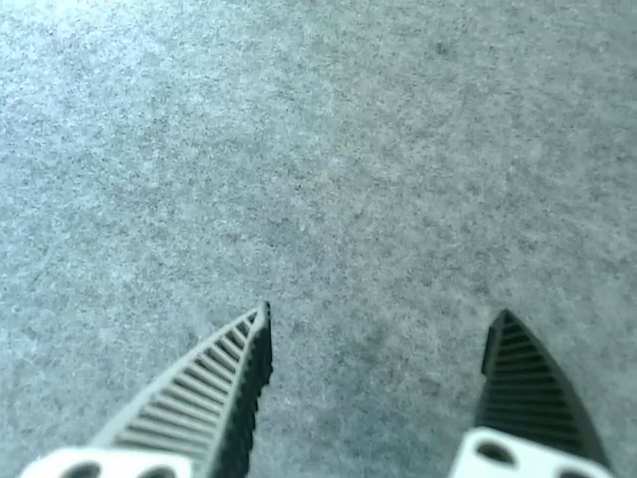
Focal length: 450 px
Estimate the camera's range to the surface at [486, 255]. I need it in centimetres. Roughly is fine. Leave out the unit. 20
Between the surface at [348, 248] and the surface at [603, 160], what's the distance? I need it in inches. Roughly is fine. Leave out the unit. 5
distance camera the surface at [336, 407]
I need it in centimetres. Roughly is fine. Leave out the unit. 17
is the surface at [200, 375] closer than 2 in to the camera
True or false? False
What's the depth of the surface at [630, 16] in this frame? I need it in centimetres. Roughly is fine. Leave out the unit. 26
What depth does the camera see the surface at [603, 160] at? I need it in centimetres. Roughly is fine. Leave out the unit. 22
